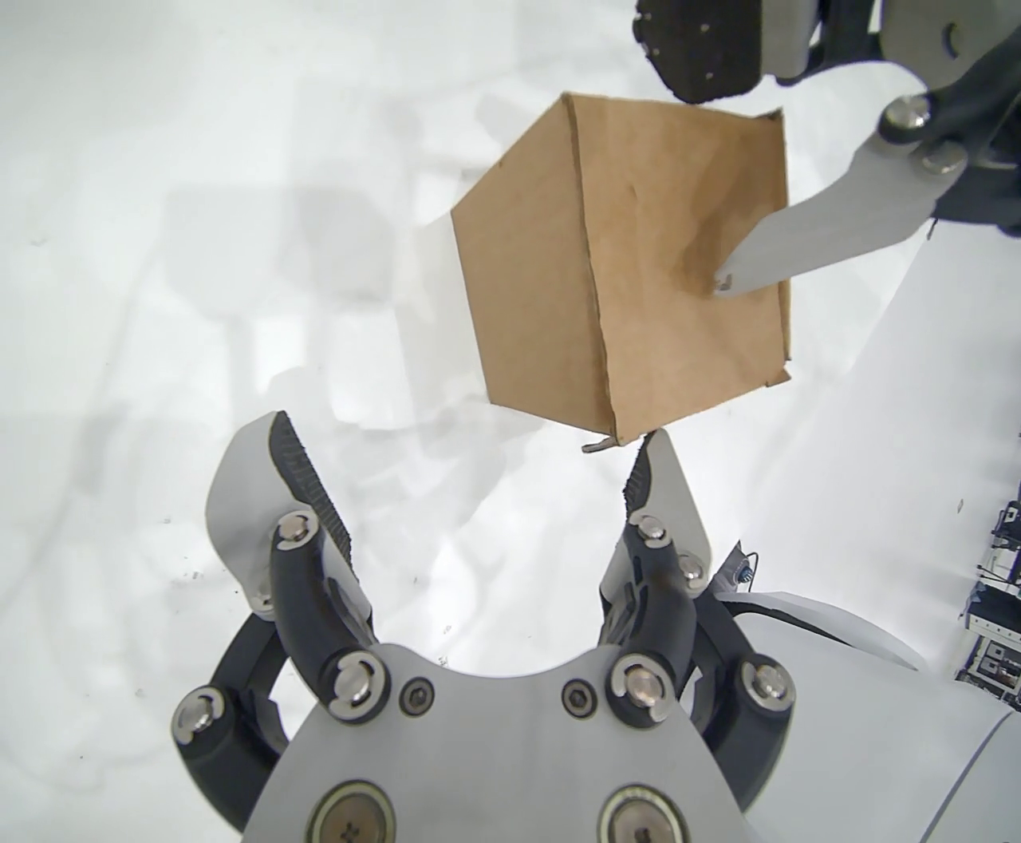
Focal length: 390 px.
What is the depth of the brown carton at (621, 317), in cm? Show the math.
Physical size ≈ 8.3 cm
Opposite edges: (616, 100), (625, 442)
Apparent size = √((625 − 616)² + (442 − 100)²) = 342 px
Depth = focal length × physical size ÷ apparent size = 390 × 8.3 ÷ 342 = 9.5 cm
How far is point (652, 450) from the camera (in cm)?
10.7
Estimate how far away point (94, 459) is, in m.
0.115
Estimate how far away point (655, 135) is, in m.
0.092
